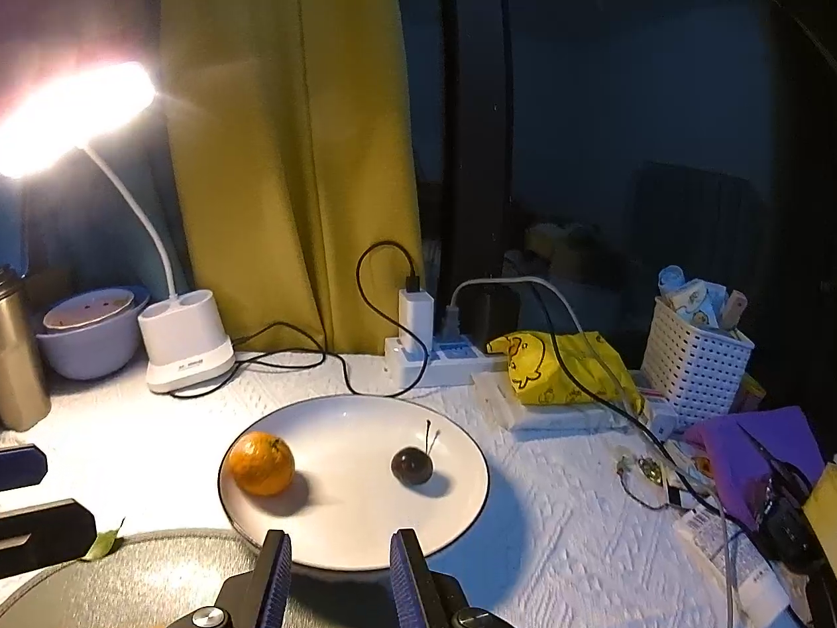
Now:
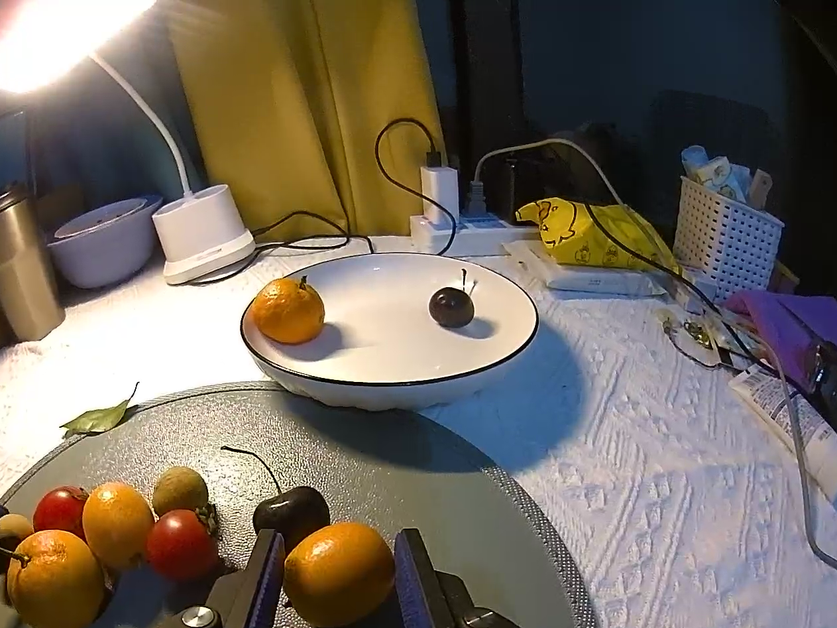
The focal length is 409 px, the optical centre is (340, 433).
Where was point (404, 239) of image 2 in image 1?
[378, 360]
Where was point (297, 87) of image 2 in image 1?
[285, 201]
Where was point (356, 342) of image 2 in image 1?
[323, 498]
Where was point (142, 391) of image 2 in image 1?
[128, 525]
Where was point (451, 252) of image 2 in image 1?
[422, 385]
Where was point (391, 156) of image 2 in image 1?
[371, 279]
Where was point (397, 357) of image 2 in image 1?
[358, 518]
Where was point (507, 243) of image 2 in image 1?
[477, 374]
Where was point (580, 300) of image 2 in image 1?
[539, 440]
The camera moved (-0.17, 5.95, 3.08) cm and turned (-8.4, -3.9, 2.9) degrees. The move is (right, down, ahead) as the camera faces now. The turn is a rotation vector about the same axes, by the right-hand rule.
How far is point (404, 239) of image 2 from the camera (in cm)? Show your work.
Match in image 1: (378, 360)
Lens distortion: too large to triangulate
Depth ≈ 40.6 cm
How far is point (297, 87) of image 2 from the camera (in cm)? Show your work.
Match in image 1: (285, 201)
Lens distortion: too large to triangulate
Depth ≈ 28.5 cm
